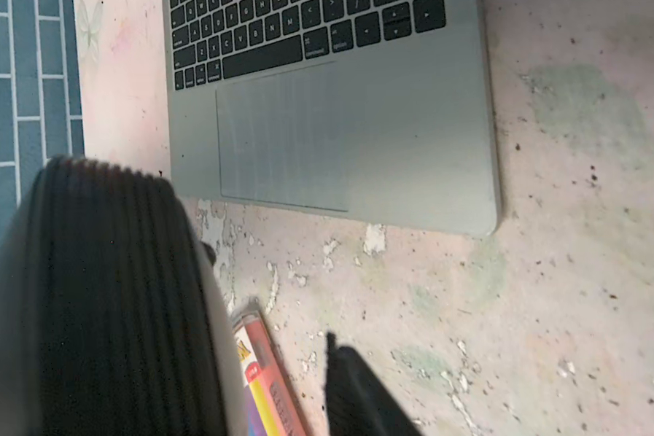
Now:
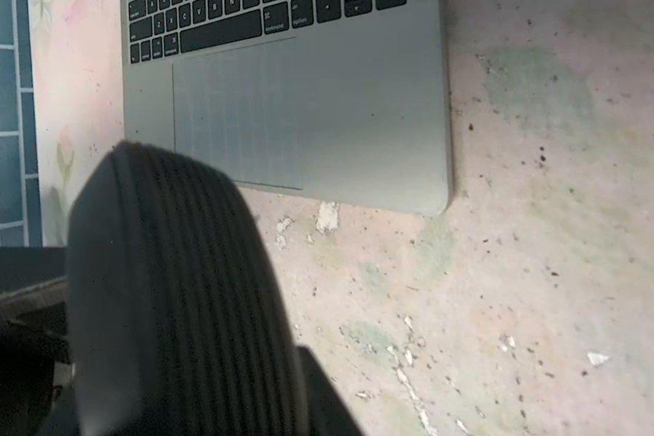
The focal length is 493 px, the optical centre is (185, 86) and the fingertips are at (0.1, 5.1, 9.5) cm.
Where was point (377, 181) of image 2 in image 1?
[423, 202]
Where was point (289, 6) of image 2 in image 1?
[329, 31]
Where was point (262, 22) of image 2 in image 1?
[302, 48]
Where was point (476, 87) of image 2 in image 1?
[521, 106]
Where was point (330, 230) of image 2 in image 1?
[378, 252]
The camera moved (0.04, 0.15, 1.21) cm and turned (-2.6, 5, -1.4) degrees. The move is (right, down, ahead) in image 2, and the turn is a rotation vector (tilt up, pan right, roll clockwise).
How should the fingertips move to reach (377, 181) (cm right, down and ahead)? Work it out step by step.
Same point in image 1: (423, 202)
Lens distortion: small
Without the rotation = (423, 202) rotated by (2.6, -5, 1.4) degrees = (368, 180)
Shift in x = 368 - 377 = -9 px, too small to triangulate
Depth by eye: about 25.1 cm
Right of the camera: about 9.8 cm
Down from the camera: about 4.5 cm
From the fingertips = (right, down, depth) - fingertips = (9.8, 4.5, 25.1) - (0.1, 5.1, 9.5) = (9.7, -0.6, 15.6) cm
Between the fingers? no
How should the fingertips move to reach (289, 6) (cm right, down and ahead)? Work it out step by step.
Same point in image 1: (329, 31)
Lens distortion: small
Without the rotation = (329, 31) rotated by (2.6, -5, 1.4) degrees = (286, 13)
Shift in y = 13 - 6 = 7 px, too small to triangulate
Depth by eye: about 30.1 cm
Right of the camera: about 6.4 cm
Down from the camera: about -4.6 cm
From the fingertips = (right, down, depth) - fingertips = (6.4, -4.6, 30.1) - (0.1, 5.1, 9.5) = (6.3, -9.7, 20.6) cm
Between the fingers? no
